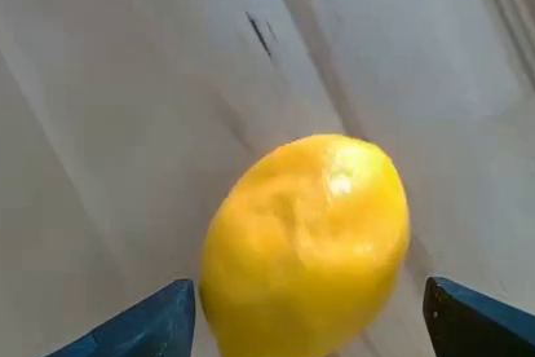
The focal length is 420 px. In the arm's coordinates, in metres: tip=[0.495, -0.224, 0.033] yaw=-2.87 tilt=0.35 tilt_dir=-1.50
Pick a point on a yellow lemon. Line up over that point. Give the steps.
Yellow lemon: at (308, 243)
Spot straight below the gripper: (319, 296)
Offset right in the picture ≈ -0.005 m
Offset up in the picture ≈ 0.015 m
Picture right, in the arm's axes = (cos(yaw), sin(yaw)) = (cos(-2.87), sin(-2.87)) = (-0.963, -0.268)
Picture up, in the arm's axes = (-sin(yaw), cos(yaw)) = (0.268, -0.963)
Move = offset right * picture right + offset up * picture up = -0.005 * (-0.963, -0.268) + 0.015 * (0.268, -0.963) = (0.009, -0.013) m
New position = tip + move = (0.495, -0.224) + (0.009, -0.013) = (0.504, -0.237) m
Distance to move = sqrt(0.009^2 + (-0.013)^2) = 0.016 m
Already lined up (within 0.02 m)? 0.016 < 0.02, so yes
